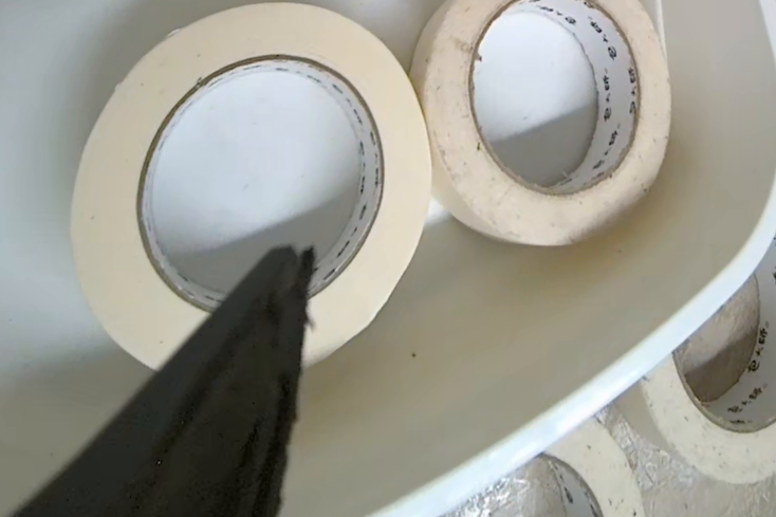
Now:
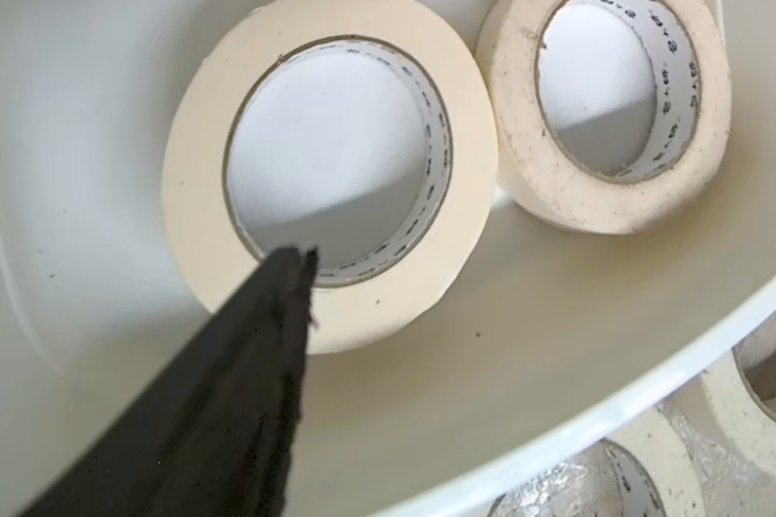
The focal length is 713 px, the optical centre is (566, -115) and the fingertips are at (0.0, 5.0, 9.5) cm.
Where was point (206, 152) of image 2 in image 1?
[120, 182]
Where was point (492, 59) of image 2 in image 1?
[425, 74]
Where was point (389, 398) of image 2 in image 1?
[322, 424]
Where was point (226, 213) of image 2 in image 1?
[142, 245]
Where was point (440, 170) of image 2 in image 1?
[372, 189]
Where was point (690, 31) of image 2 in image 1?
[630, 37]
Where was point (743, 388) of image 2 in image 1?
[684, 393]
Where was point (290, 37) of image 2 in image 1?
[211, 59]
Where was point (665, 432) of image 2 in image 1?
[605, 442]
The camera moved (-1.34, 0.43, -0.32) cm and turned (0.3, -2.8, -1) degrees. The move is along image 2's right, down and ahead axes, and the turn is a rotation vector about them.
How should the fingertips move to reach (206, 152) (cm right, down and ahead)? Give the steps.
In image 1: (120, 182)
Lens distortion: small
With the camera's turn undone = (120, 182) rotated by (-0.3, 2.8, 1) degrees = (161, 170)
Shift in x = 161 - 206 = -45 px
Pixels from centre = 161 - 566 = -405 px
Depth = (focal length * move right - pixels from centre * move ahead) / shift = (713 * (-1.34) - (-405) * (-0.32)) / (-45) = (-955.42 - 129.6) / (-45) = -1085.02 / (-45) = 24.1 cm
Right of the camera: about -12.2 cm
Down from the camera: about 8.4 cm
From the fingertips = (right, down, depth) - fingertips = (-12.2, 8.4, 24.1) - (0.0, 5.0, 9.5) = (-12.2, 3.4, 14.6) cm
Between the fingers? no
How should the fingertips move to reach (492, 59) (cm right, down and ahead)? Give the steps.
In image 1: (425, 74)
Lens distortion: small
With the camera's turn undone = (425, 74) rotated by (-0.3, 2.8, 1) degrees = (457, 74)
Shift in x = 457 - 492 = -35 px
Pixels from centre = 457 - 566 = -109 px
Depth = (focal length * move right - pixels from centre * move ahead) / shift = (713 * (-1.34) - (-109) * (-0.32)) / (-35) = (-955.42 - 34.88) / (-35) = -990.3 / (-35) = 28.3 cm
Right of the camera: about -3.0 cm
Down from the camera: about 6.5 cm
From the fingertips = (right, down, depth) - fingertips = (-3.0, 6.5, 28.3) - (0.0, 5.0, 9.5) = (-3.0, 1.5, 18.8) cm
Between the fingers? no
